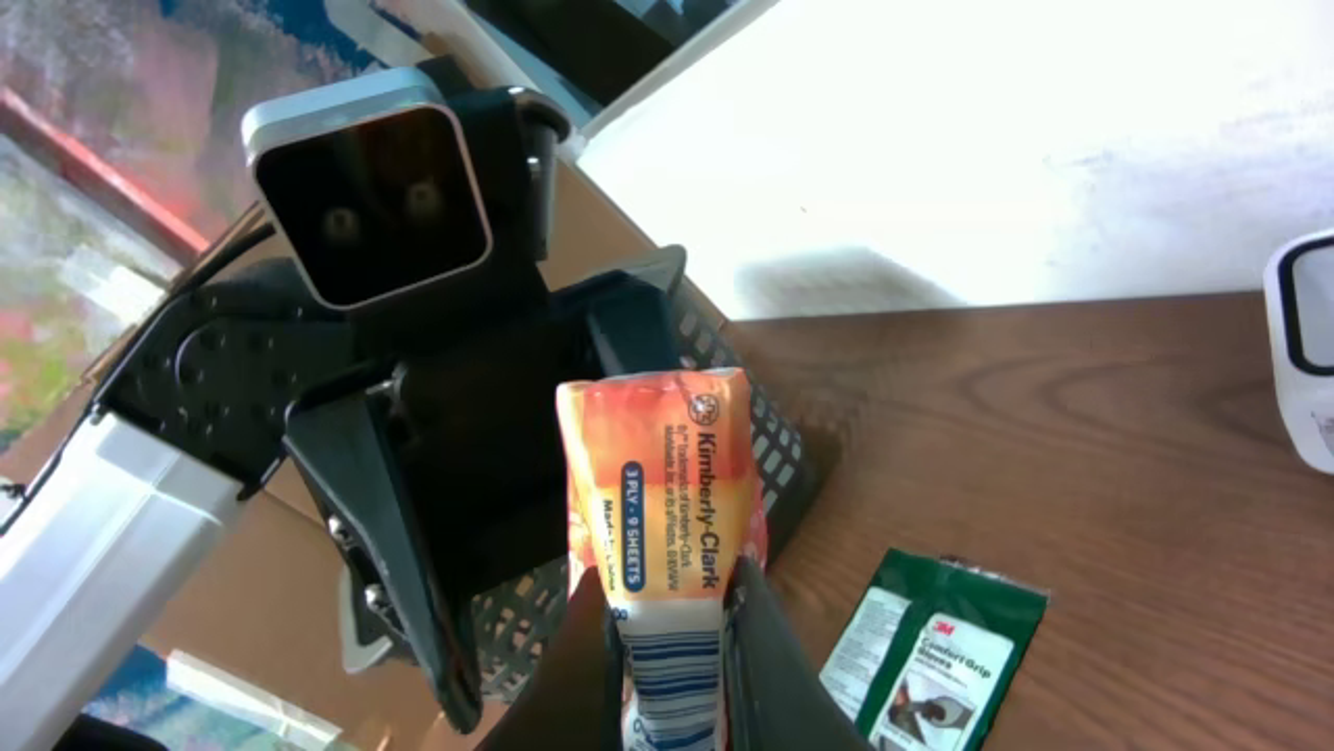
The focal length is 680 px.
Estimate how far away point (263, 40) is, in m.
0.882
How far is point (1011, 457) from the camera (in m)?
0.549
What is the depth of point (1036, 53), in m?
0.453
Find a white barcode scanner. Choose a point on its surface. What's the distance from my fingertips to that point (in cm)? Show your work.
Where the fingertips would meet: at (659, 621), depth ~ 9.5 cm
White barcode scanner: at (1299, 272), depth ~ 38.6 cm
Forward = object depth - fingertip depth = 38.6 - 9.5 = 29.1 cm
Right of the fingertips ~ 36.8 cm
Down from the fingertips ~ -9.2 cm
Distance = sqrt(forward**2 + right**2 + down**2) = sqrt(29.1**2 + 36.8**2 + (-9.2)**2) = 47.8 cm
